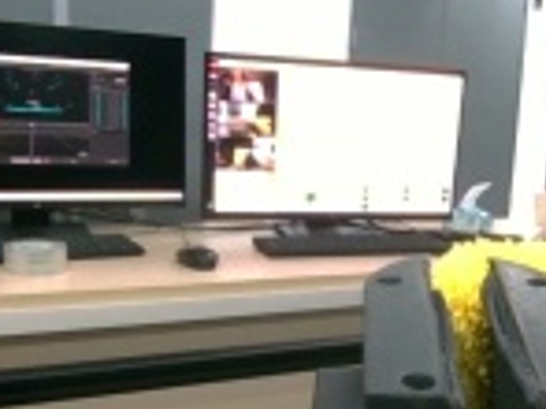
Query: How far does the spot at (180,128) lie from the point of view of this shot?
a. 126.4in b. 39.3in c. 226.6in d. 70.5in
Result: d
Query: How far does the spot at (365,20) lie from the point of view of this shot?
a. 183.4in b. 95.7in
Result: a
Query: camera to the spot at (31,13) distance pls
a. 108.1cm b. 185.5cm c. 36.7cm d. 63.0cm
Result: b
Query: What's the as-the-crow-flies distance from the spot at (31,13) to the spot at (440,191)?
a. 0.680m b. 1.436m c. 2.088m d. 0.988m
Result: d
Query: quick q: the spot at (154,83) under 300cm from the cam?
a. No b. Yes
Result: b
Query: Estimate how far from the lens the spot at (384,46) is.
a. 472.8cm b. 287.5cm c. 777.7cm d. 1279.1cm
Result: a
